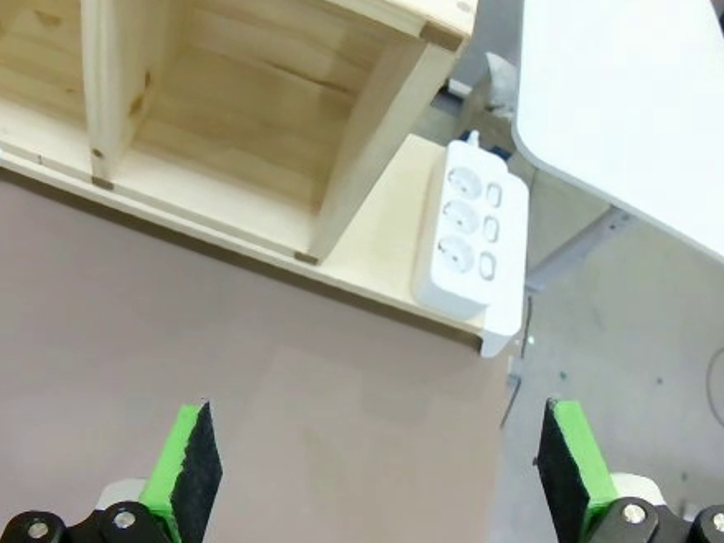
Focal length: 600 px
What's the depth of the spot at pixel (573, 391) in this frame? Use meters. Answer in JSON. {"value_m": 1.723}
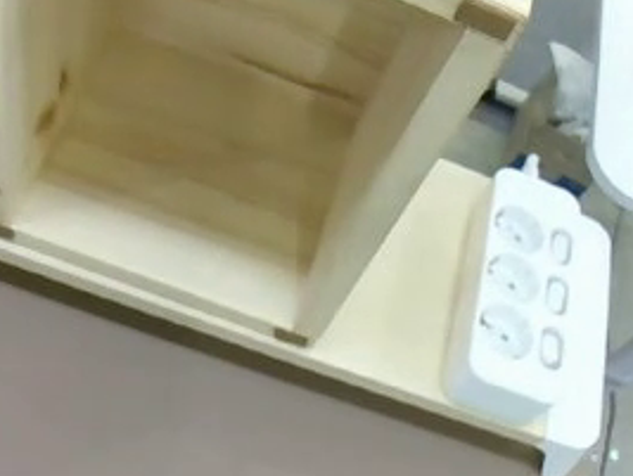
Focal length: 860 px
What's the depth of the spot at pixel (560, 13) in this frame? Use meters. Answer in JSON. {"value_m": 2.376}
